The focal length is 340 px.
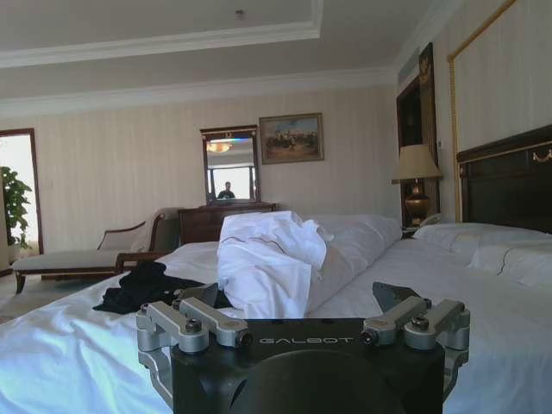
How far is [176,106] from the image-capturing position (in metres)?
4.401

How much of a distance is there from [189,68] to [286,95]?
1220 mm

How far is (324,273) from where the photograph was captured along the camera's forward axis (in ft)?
3.485

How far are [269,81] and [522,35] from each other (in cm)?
293.6

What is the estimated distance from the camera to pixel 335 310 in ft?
3.229

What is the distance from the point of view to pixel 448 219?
9.442 ft

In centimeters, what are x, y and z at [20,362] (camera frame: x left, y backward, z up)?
(57.5, -75.7, -34.1)

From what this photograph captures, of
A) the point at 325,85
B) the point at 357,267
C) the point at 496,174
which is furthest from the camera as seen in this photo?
the point at 325,85

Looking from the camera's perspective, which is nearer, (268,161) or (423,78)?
(423,78)

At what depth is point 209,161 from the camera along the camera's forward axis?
4.357m

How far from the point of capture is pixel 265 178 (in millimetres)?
4363

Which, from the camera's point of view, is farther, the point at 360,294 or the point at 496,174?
the point at 496,174

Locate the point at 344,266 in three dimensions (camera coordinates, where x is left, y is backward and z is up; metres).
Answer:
(-0.252, -1.258, -0.208)

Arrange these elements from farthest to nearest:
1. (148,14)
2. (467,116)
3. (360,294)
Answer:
1. (148,14)
2. (467,116)
3. (360,294)

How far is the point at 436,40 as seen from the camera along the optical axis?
2927mm

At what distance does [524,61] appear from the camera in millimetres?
1827

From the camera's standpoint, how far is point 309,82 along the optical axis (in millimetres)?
4277

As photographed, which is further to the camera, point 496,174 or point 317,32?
point 317,32

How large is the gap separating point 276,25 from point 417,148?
5.858 ft

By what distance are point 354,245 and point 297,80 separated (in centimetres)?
331.3

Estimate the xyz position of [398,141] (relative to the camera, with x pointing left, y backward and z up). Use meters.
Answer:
(-1.501, -4.180, 0.853)

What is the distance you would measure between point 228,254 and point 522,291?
0.944m

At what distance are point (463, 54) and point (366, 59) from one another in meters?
1.581
